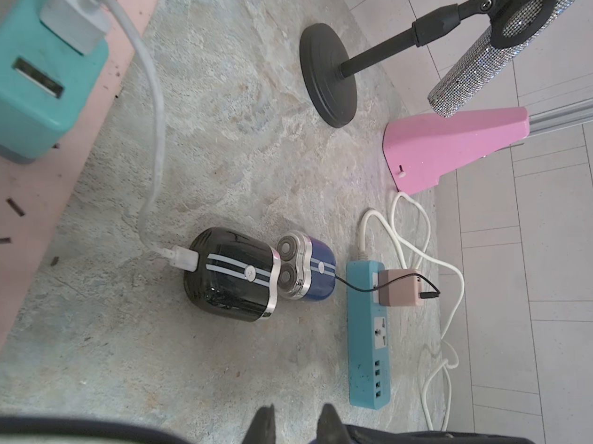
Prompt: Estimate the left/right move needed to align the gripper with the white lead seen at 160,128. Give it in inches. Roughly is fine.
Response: left by 3 in

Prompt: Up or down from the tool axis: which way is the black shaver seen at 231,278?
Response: down

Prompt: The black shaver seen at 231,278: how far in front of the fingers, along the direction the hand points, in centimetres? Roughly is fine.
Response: ~11 cm

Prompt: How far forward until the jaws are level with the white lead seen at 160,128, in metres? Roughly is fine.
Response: ~0.13 m

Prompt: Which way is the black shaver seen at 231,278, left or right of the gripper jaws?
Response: left

